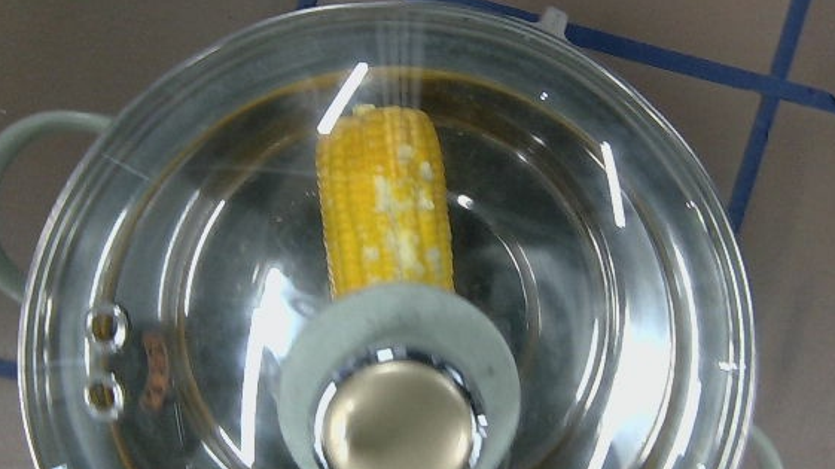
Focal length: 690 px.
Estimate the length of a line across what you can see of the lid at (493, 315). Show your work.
Actual size ≈ 23.6 cm
Edge pixels: (23, 315), (750, 315)
Apparent size = 750 − 23 = 727 px
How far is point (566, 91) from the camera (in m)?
0.23
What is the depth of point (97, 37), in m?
0.34
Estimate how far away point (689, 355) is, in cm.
24.3
